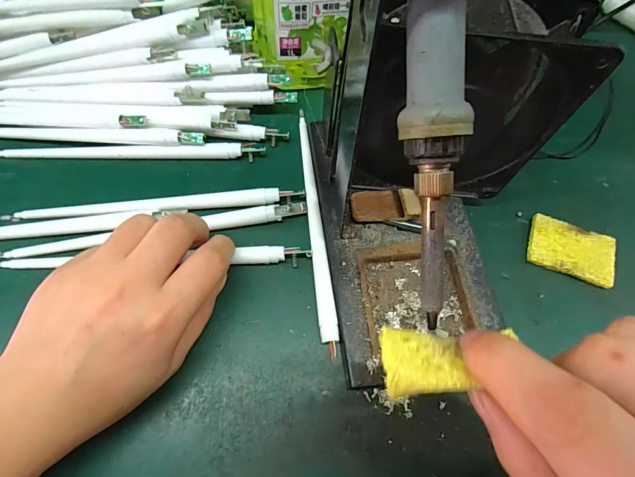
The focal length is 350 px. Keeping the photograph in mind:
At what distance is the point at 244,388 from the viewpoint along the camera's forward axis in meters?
0.207

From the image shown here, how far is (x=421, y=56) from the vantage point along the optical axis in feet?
0.352

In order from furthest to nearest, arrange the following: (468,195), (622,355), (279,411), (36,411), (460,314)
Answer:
(468,195) > (460,314) > (279,411) > (36,411) > (622,355)

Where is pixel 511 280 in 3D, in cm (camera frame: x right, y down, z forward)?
(13.2, 2.9, 24.1)

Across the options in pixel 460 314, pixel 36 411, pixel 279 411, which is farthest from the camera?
pixel 460 314

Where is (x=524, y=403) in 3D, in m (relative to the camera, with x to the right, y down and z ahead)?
(0.055, 0.044, 0.094)

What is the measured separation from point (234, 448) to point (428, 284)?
0.479 ft

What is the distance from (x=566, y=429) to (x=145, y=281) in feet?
0.552

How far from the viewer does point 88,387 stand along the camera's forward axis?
0.159 metres

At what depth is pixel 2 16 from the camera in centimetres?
27.5

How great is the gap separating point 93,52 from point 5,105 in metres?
0.086

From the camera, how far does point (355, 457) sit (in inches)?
7.61

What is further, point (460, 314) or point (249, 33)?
point (249, 33)

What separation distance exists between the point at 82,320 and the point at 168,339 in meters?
0.038

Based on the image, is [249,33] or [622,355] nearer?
[622,355]

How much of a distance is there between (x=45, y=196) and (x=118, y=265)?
0.457ft

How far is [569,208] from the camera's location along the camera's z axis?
26.9 centimetres

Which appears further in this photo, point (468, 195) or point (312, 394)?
point (468, 195)

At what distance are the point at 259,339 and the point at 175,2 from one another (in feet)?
0.847

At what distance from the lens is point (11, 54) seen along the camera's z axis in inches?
11.07

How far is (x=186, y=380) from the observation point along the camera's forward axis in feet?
0.679

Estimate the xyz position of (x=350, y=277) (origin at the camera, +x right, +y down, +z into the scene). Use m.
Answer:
(0.021, 0.025, 0.226)

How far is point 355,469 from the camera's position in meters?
0.191
